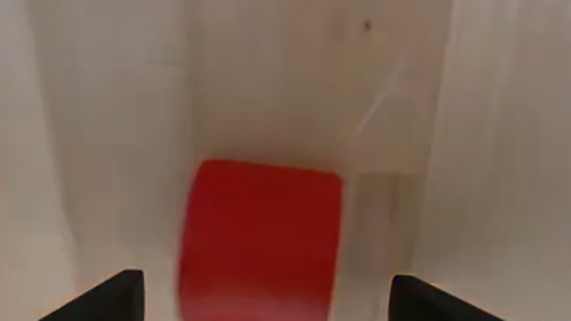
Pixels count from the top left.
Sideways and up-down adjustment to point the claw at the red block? Slide 0.2cm to the left and 1.5cm up.
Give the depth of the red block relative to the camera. That's 9.7cm.
